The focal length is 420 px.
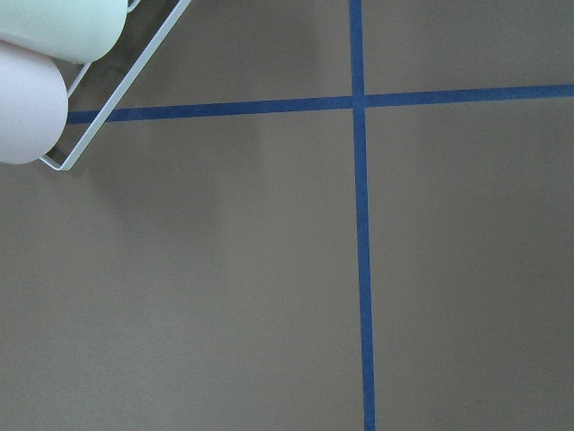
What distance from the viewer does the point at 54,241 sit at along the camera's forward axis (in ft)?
1.164

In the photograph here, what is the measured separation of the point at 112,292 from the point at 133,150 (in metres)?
0.123

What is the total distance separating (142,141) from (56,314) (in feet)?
0.554

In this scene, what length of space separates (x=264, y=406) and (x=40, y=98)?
29.4 centimetres

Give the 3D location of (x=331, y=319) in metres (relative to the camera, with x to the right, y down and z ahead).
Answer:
(0.038, 0.087, 0.359)

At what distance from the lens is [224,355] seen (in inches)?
14.31

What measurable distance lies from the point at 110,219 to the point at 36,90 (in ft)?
0.451

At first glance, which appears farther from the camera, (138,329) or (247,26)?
(138,329)

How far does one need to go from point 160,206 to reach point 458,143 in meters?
0.253

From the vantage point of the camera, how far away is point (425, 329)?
359mm

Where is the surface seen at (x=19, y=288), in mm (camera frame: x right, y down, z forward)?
(-232, 61, 359)

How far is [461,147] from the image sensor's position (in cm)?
34.2

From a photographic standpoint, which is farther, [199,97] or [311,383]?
[311,383]

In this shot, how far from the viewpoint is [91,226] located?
1.158 feet

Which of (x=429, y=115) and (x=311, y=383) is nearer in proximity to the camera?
(x=429, y=115)

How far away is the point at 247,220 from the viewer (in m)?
0.351

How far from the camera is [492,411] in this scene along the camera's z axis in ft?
1.199

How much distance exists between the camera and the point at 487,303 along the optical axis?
1.167 feet

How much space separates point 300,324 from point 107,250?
0.578 feet

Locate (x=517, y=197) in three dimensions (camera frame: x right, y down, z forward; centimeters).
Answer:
(19.1, -1.7, 34.6)

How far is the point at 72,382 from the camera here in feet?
1.206
